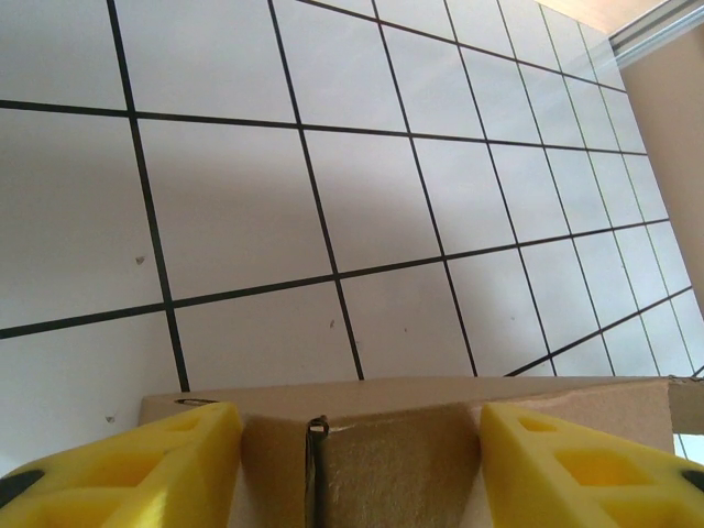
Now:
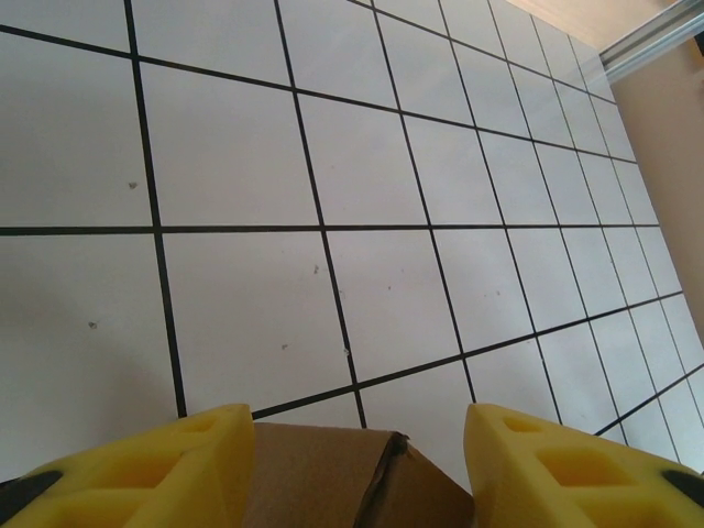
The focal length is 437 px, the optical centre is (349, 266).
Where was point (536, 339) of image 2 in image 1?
[550, 360]
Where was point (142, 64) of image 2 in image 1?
[140, 121]
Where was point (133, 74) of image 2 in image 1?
[132, 134]
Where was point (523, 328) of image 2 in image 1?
[537, 351]
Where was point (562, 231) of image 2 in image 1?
[574, 241]
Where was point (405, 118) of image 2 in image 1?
[415, 141]
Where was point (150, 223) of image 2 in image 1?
[160, 300]
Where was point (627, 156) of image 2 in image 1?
[637, 149]
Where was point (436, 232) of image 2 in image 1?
[450, 263]
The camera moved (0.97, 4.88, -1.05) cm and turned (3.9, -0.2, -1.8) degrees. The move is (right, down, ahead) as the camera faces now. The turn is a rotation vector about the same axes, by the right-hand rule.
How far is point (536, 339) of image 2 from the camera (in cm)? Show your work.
In image 1: (550, 360)
Lens distortion: small
Corrected for the turn = (550, 360) rotated by (-3.9, 0.2, 1.8) degrees = (552, 398)
Shift in y = 398 − 339 = 59 px
Pixels from centre = 398 − 266 = 132 px
Depth = (focal length × move down − pixels from centre × move ahead) ÷ shift = (437 × 4.88 − 132 × (-1.05)) ÷ 59 = (2132.56 − (-138.6)) ÷ 59 = 2271.16 ÷ 59 = 38.5 cm
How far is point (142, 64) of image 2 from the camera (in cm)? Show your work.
In image 1: (140, 121)
Lens distortion: small
Corrected for the turn = (140, 121) rotated by (-3.9, 0.2, 1.8) degrees = (150, 147)
Shift in y = 147 − 64 = 83 px
Pixels from centre = 147 − 266 = -119 px
Depth = (focal length × move down − pixels from centre × move ahead) ÷ shift = (437 × 4.88 − (-119) × (-1.05)) ÷ 83 = (2132.56 − 124.95) ÷ 83 = 2007.61 ÷ 83 = 24.2 cm
